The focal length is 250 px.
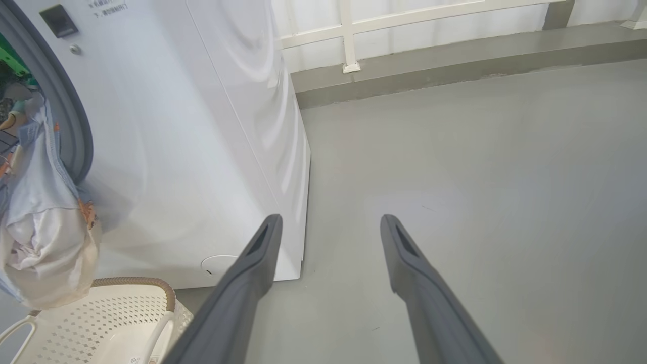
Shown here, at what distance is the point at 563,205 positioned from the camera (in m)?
0.46

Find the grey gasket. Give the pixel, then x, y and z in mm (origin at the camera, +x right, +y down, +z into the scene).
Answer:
[65, 117], at (-259, -66, 235)

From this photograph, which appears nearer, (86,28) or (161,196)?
(86,28)

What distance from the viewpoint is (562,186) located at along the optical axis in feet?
1.59

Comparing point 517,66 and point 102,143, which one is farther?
point 517,66

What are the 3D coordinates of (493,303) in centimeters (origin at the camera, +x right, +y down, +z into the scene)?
(25.6, 18.3, 36.6)

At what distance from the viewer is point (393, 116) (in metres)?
0.80

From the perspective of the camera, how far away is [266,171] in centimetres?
33.9

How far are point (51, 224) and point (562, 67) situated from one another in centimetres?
133.9

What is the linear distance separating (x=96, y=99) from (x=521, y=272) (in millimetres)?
602

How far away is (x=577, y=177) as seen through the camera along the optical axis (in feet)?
1.61

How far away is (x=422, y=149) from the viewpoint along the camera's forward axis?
0.66 metres

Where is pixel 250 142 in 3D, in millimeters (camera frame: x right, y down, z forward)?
(-88, -48, 298)

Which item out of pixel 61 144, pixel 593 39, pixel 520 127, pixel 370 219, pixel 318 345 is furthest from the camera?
pixel 593 39

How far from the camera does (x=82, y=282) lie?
30.5cm

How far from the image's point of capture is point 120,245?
36.1 cm

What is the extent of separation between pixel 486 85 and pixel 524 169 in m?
0.42

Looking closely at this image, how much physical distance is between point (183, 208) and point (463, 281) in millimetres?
432
